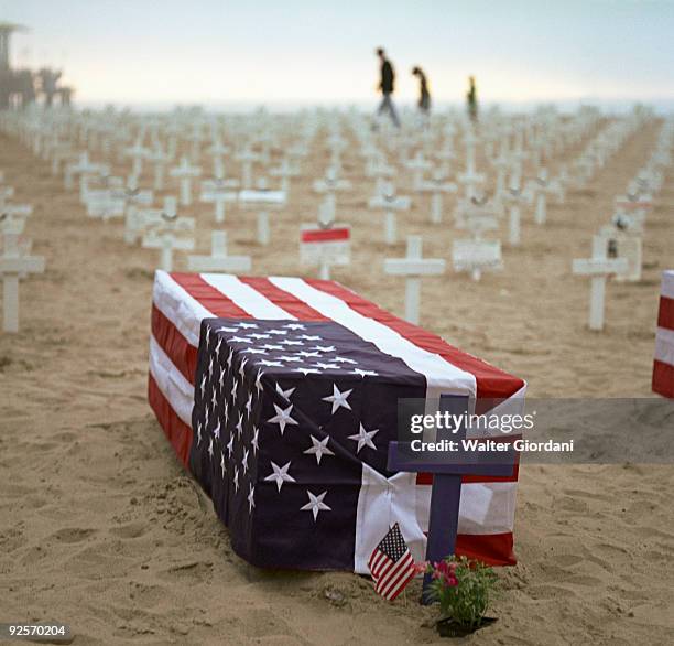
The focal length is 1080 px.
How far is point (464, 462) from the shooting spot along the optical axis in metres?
4.00

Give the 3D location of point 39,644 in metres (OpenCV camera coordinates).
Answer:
(-1.01, 1.09, 3.65)

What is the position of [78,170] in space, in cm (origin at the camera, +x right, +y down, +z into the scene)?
(-463, -273, 1931)

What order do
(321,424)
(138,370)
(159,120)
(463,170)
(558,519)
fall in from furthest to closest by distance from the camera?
(159,120) > (463,170) > (138,370) > (558,519) > (321,424)

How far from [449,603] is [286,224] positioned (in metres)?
13.4

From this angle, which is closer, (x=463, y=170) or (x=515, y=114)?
(x=463, y=170)

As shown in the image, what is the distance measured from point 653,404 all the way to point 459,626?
373cm

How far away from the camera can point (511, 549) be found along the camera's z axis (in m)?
4.41

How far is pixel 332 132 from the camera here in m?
30.3

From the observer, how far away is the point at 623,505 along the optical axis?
17.7ft

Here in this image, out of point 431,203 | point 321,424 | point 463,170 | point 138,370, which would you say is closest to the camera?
point 321,424

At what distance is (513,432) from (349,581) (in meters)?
0.87

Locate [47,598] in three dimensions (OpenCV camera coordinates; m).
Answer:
(-1.09, 1.03, 4.04)

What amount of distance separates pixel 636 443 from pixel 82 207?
13651 mm

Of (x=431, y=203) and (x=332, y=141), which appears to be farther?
(x=332, y=141)

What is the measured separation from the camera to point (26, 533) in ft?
15.5

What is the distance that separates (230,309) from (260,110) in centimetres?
3225

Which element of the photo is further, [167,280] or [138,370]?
[138,370]

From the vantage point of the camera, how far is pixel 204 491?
5.16m

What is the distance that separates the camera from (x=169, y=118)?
3547 centimetres

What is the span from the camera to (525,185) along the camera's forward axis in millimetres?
22156

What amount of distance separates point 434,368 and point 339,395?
463 millimetres

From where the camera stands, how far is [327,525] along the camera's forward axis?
4.20m
